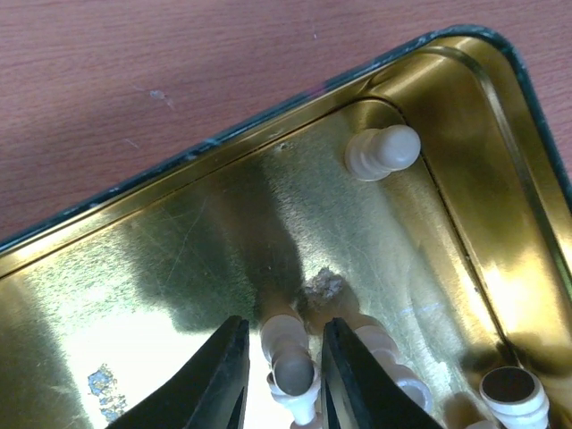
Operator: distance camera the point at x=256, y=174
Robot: 111 mm
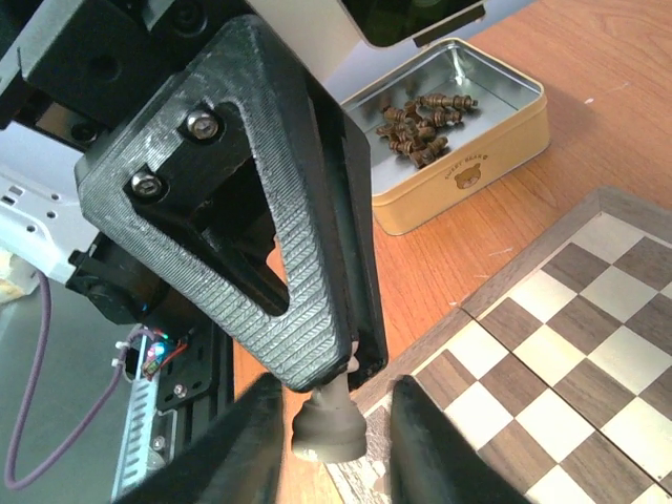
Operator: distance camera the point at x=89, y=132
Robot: 109 mm
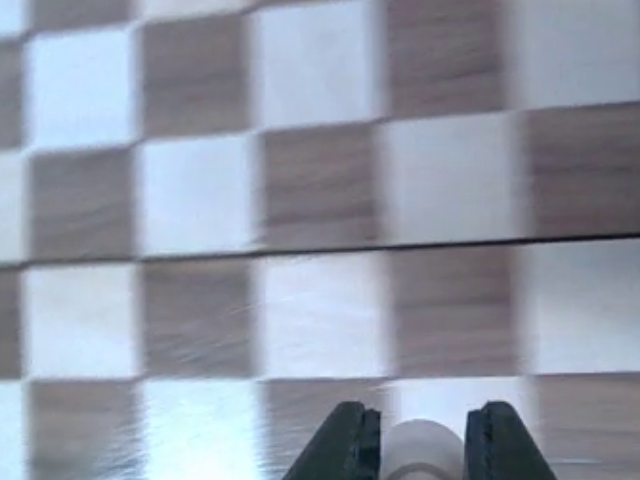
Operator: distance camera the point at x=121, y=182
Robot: 189 mm
